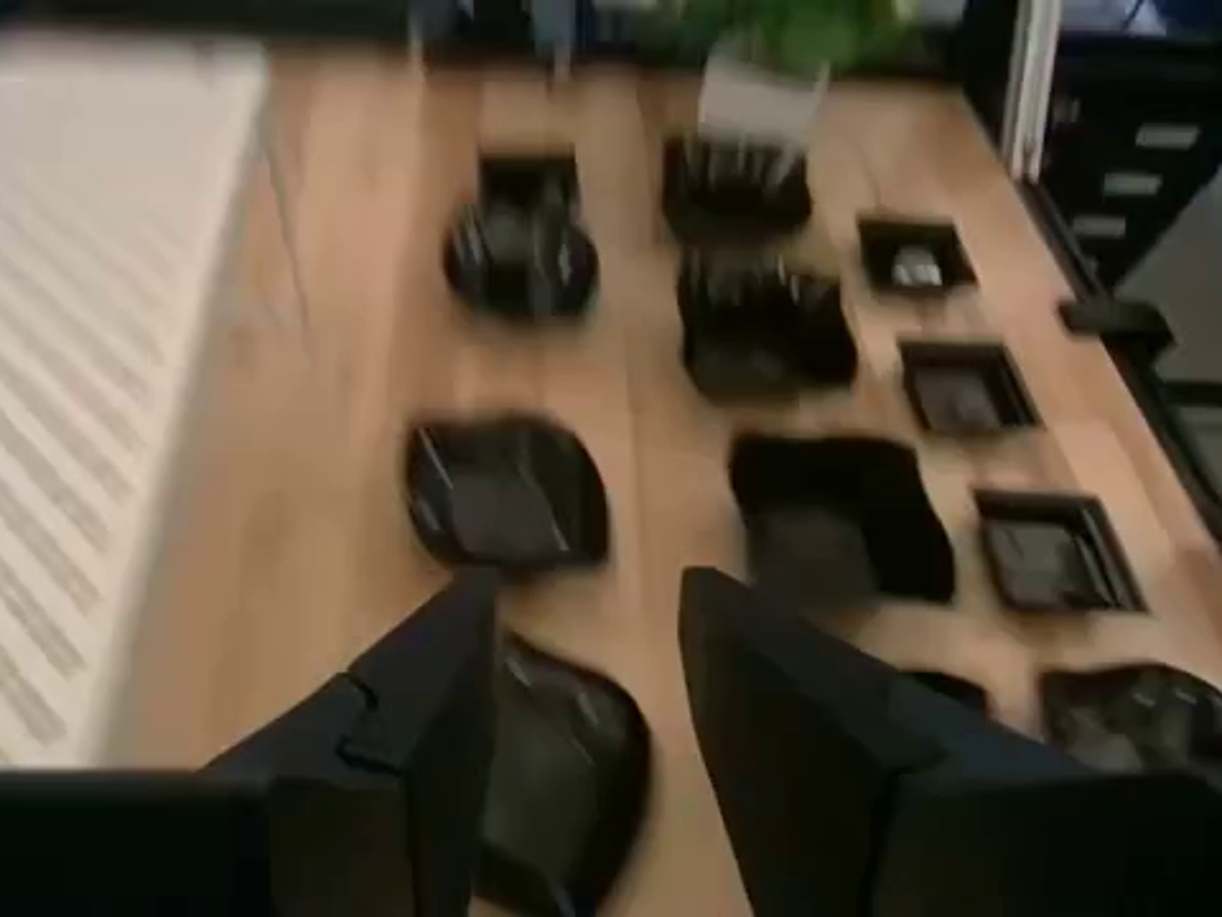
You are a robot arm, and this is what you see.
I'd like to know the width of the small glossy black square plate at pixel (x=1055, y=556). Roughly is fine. About 6 cm.
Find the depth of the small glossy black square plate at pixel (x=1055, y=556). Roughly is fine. Depth: 37 cm.
